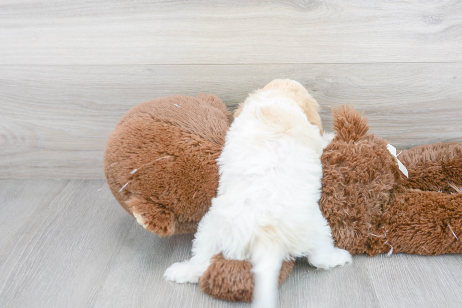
the white tag on plush toy estimated length (cm) = 4.6
the white tag on plush toy depth (from camera) (cm) = 51.2
